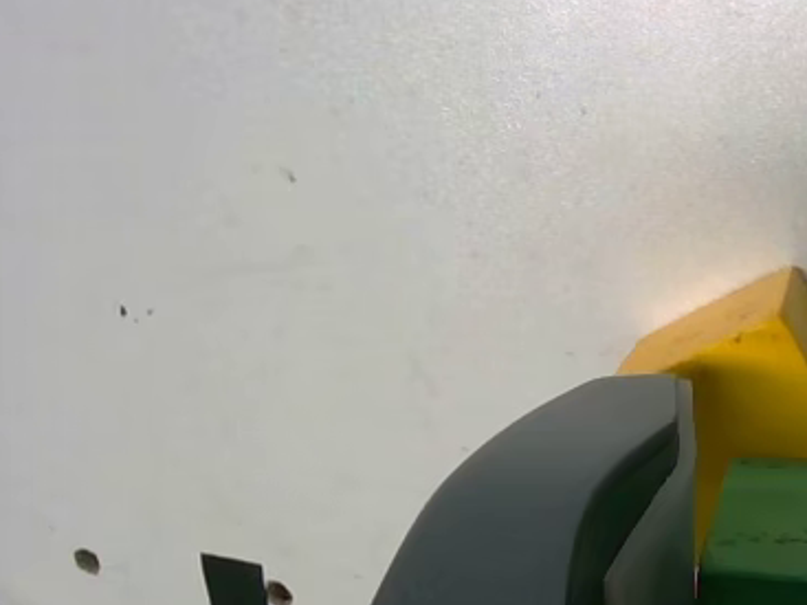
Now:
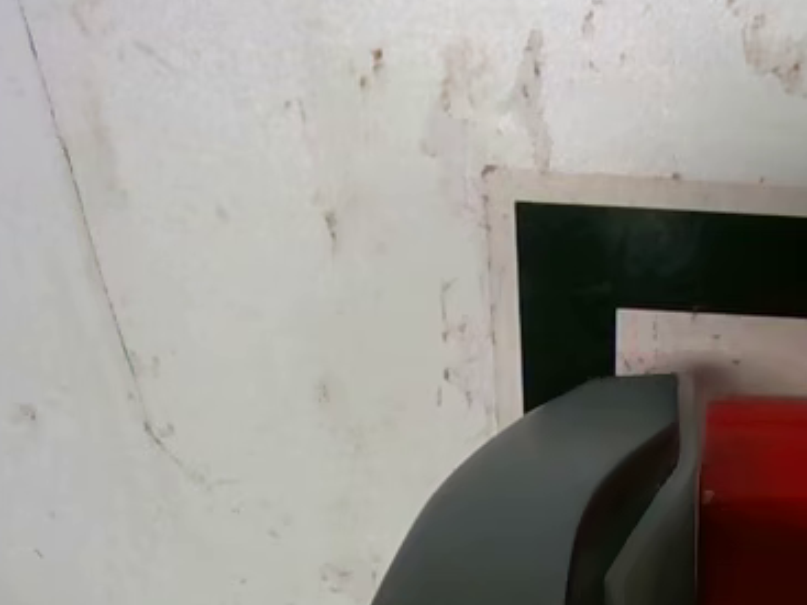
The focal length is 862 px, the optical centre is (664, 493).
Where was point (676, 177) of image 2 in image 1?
out of view
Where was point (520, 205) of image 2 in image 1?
out of view
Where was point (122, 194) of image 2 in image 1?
out of view
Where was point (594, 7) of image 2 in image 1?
out of view
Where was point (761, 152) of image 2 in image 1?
out of view
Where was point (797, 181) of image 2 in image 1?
out of view
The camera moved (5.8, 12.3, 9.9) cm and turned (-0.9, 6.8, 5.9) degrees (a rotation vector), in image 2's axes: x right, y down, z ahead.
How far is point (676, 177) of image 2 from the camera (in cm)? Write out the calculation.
Match in image 1: out of view, so can't triangulate
Estimated depth ≈ 14.6 cm
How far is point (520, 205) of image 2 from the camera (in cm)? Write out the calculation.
Match in image 1: out of view, so can't triangulate
Estimated depth ≈ 14.9 cm
